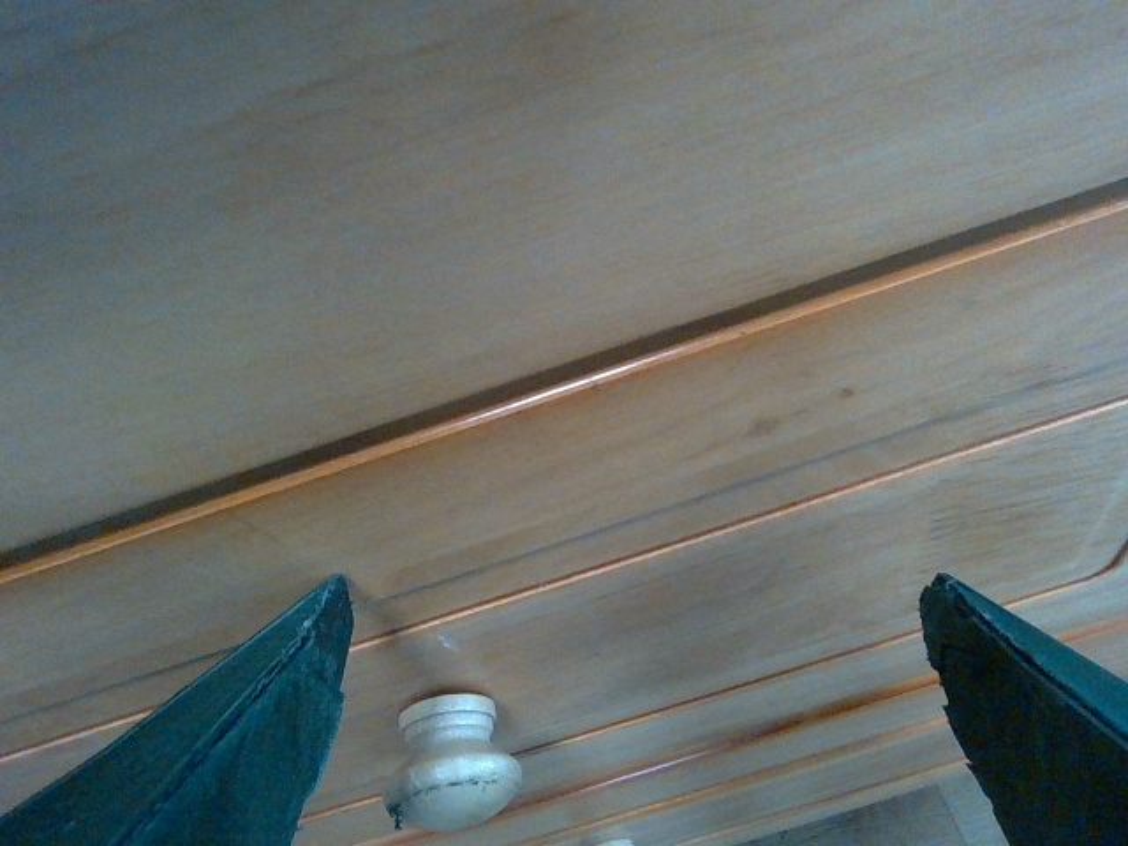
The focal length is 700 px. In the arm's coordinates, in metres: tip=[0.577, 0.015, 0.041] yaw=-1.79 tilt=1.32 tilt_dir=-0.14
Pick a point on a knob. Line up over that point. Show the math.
Knob: pixel (455, 762)
Where the gripper would land: (620, 589)
Error right in the image ≈ -0.039 m
Error up in the image ≈ -0.008 m
Image right, in the arm's axes = (cos(yaw), sin(yaw)) = (cos(-1.79), sin(-1.79)) = (-0.217, -0.976)
Image up, in the arm's axes = (-sin(yaw), cos(yaw)) = (0.976, -0.217)
Move = error right × image right + error up × image up = -0.039 × (-0.217, -0.976) + (-0.008) × (0.976, -0.217) = (0.001, 0.040) m
Target = tip + move = (0.577, 0.015) + (0.001, 0.040) = (0.578, 0.055) m
Distance to move = √(0.001² + 0.040²) = 0.040 m
Lined up before moving (within 0.02 m)? 0.040 ≥ 0.02, so no
